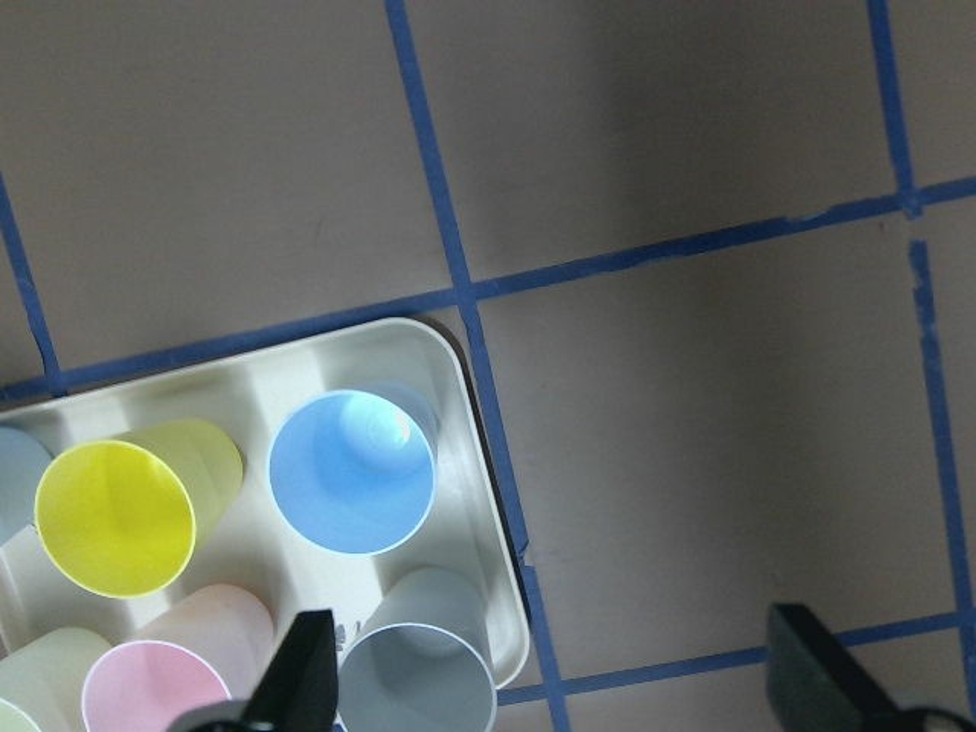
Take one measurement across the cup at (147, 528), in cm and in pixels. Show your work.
Actual span ≈ 7.3 cm
Edges: (123, 433), (162, 585)
Span in the image = sqrt((162 - 123)^2 + (585 - 433)^2) = 157 px
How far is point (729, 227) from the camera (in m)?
0.373
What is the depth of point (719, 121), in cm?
36.5
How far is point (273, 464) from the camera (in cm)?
31.8
